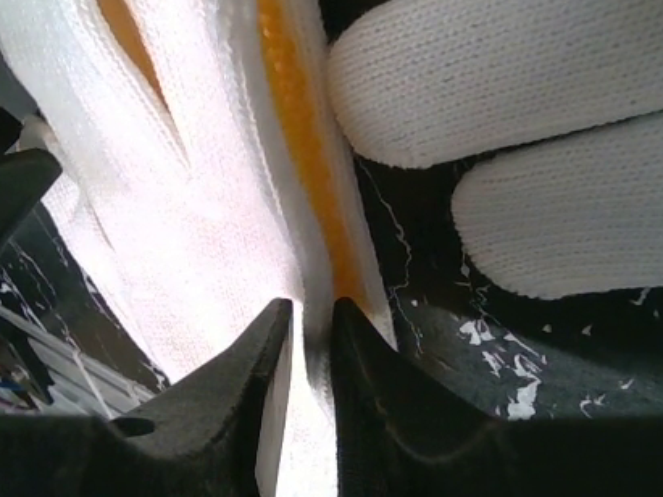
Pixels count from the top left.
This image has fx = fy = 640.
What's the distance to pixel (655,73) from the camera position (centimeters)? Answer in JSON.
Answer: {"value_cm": 8.2}
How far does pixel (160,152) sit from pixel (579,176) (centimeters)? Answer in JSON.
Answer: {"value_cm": 9.0}
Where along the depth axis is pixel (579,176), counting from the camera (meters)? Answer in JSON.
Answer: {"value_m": 0.097}
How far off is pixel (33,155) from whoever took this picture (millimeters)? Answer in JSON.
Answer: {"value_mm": 186}
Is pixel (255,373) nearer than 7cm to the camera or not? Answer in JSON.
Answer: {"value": false}
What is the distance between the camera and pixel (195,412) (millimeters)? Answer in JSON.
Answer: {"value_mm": 79}
